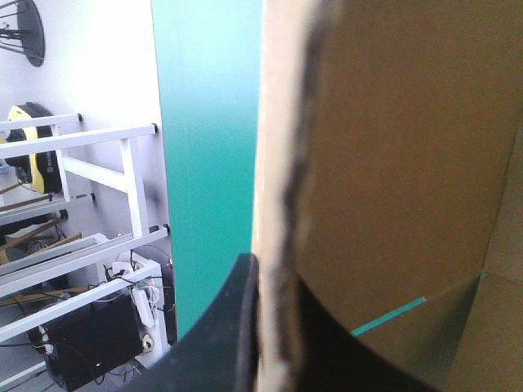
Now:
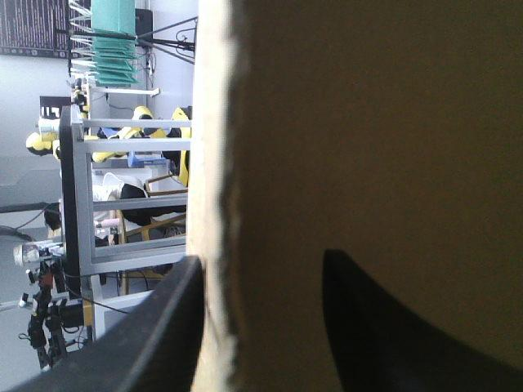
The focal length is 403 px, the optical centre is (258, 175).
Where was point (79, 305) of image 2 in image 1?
out of view
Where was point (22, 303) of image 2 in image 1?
out of view
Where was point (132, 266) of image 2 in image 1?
[7, 295]
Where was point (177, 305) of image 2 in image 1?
on the gripper
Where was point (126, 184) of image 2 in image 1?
out of view
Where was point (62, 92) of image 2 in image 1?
out of view
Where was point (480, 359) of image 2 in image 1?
on the gripper
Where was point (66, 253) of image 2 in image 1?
out of view
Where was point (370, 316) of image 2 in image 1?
on the gripper
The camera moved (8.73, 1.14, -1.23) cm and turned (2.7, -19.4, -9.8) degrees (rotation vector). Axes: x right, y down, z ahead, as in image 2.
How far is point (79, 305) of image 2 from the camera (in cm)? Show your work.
In image 1: out of view, so can't triangulate
Depth ≈ 176.5 cm
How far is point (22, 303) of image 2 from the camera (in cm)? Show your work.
In image 1: out of view, so can't triangulate
Depth ≈ 163.9 cm
